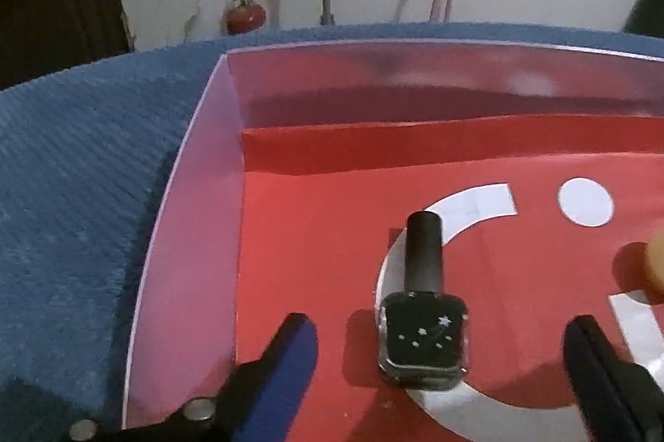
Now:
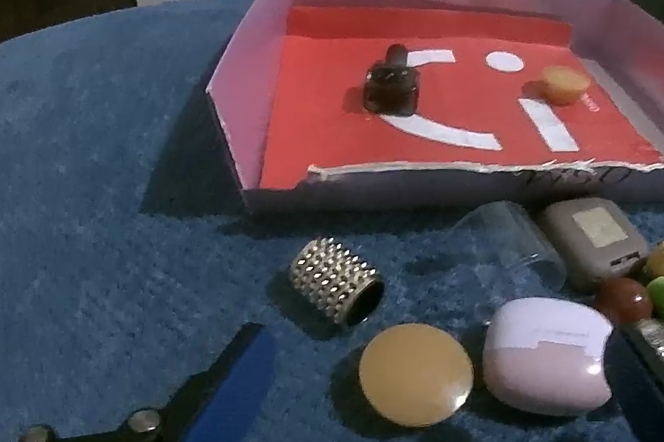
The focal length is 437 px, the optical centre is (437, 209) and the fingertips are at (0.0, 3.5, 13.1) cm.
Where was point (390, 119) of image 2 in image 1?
[423, 400]
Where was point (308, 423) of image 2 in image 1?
out of view
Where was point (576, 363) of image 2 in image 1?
out of view
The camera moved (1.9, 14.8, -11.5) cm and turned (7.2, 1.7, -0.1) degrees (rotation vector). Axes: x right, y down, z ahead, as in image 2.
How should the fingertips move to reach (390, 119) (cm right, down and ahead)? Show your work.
Match in image 1: (423, 400)
Lens distortion: large, but it has little effect on this depth
With the camera's turn undone = (423, 400) rotated by (-7.2, -1.7, 0.1) degrees = (408, 470)
Parallax in y = 470 - 119 = 351 px
Pixels from centre = 470 - 209 = 261 px
Depth = (focal length × move down - pixels from centre × move ahead) / parallax = (437 × 14.8 - 261 × (-11.5)) / 351 = (6467.6 - (-3001.5)) / 351 = 9469.1 / 351 = 27.0 cm
Right of the camera = (x - centre x) × depth / focal length = (390 - 437) × 27.0 / 437 = -2.9 cm
Down from the camera = (y - centre y) × depth / focal length = (119 - 209) × 27.0 / 437 = -5.6 cm
From the fingertips = (right, down, depth) - fingertips = (-2.9, -5.6, 27.0) - (0.0, 3.5, 13.1) = (-2.9, -9.1, 13.9) cm
Between the fingers? no
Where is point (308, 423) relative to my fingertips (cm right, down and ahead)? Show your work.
Match in image 1: out of view, so can't triangulate
Estimated depth ≈ 13.3 cm
Right of the camera ≈ -4.4 cm
Down from the camera ≈ 7.4 cm
From the fingertips = (right, down, depth) - fingertips = (-4.4, 7.4, 13.3) - (0.0, 3.5, 13.1) = (-4.4, 3.9, 0.2) cm
Between the fingers? no
